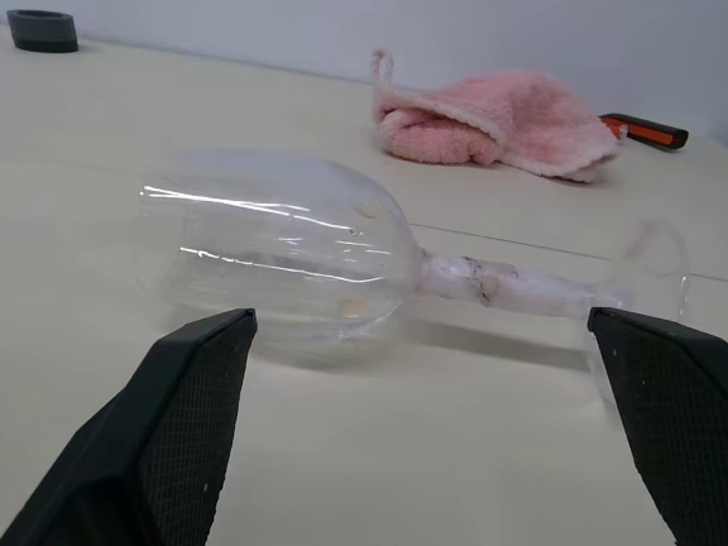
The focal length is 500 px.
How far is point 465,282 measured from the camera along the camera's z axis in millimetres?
182

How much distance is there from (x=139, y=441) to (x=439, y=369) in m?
0.162

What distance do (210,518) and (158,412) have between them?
0.025 metres

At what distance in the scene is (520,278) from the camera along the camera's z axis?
0.182 meters

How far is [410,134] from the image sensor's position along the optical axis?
0.410 m

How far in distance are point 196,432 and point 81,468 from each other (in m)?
0.017

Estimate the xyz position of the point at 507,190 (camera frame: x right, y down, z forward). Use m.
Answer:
(0.118, -0.068, 0.408)

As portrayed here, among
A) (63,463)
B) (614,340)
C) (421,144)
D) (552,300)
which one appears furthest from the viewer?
(421,144)

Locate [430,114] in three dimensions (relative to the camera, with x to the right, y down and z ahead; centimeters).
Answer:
(5.4, -12.9, 40.4)

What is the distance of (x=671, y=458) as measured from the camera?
75 millimetres

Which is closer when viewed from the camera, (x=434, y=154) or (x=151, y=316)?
(x=151, y=316)

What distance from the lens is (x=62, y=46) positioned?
0.581 meters

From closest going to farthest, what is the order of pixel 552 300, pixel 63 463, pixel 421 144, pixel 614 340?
pixel 63 463, pixel 614 340, pixel 552 300, pixel 421 144

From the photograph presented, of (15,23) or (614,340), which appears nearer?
(614,340)

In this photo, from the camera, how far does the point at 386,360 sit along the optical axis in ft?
0.683

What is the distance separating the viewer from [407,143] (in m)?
0.415

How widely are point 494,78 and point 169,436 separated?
426mm

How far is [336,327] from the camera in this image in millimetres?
195

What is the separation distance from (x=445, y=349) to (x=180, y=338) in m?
0.157

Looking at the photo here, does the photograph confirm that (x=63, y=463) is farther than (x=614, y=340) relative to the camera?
No

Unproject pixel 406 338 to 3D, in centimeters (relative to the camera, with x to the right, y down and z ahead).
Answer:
(1.9, 2.9, 22.1)

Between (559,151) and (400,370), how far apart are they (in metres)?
0.320

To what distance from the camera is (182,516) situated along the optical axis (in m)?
0.066
